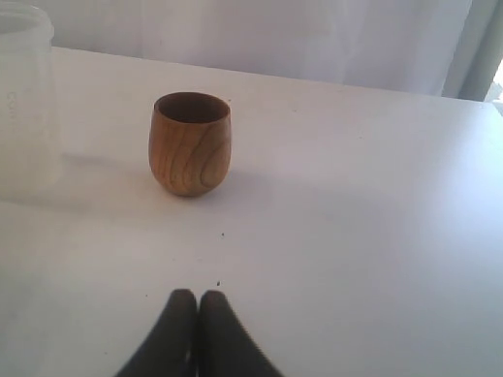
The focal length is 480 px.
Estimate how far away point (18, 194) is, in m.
0.43
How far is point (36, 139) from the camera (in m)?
0.41
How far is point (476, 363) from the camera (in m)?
0.31
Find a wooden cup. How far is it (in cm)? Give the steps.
Position in the image: (186, 167)
Endpoints: (190, 92), (190, 196)
Size in pixels = 196 - 92 = 104 px
Physical size ≈ 9.5 cm
Depth = focal length × physical size / size in pixels = 480 × 9.5 / 104 = 43.8 cm
